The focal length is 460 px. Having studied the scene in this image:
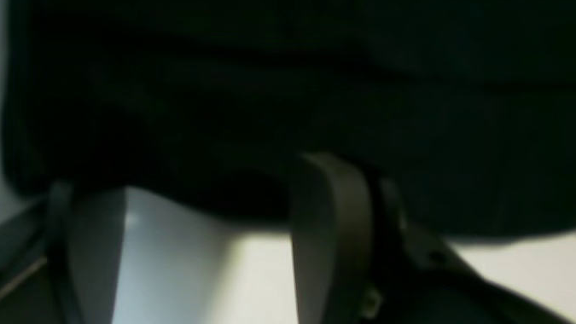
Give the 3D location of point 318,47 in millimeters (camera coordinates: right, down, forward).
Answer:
(8, -34, 146)

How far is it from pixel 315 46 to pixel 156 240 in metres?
0.07

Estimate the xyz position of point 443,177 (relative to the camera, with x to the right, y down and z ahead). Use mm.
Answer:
(52, 6, 167)

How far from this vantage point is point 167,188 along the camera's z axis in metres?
0.12

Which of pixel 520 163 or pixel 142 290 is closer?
pixel 142 290

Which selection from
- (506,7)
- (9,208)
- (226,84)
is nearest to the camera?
(9,208)

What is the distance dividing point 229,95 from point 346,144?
4.2 centimetres

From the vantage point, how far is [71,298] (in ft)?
0.26

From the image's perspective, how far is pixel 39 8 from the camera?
10.6 centimetres

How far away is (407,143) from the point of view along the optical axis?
0.16 metres

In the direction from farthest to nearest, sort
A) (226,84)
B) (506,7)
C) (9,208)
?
1. (506,7)
2. (226,84)
3. (9,208)

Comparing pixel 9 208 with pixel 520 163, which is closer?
pixel 9 208

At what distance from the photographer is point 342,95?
15.1 cm

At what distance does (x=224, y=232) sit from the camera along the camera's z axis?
0.12m

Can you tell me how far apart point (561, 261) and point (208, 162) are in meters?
0.15

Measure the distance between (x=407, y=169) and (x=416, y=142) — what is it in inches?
0.40

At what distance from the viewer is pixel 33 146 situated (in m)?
0.10

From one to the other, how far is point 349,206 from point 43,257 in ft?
0.18

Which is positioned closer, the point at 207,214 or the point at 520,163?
the point at 207,214

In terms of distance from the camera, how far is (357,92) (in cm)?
15.4

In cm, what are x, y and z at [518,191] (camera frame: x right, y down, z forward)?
(8.4, 1.2, 18.6)

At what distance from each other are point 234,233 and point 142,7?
63 mm

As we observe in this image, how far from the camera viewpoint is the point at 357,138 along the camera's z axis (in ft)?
0.50
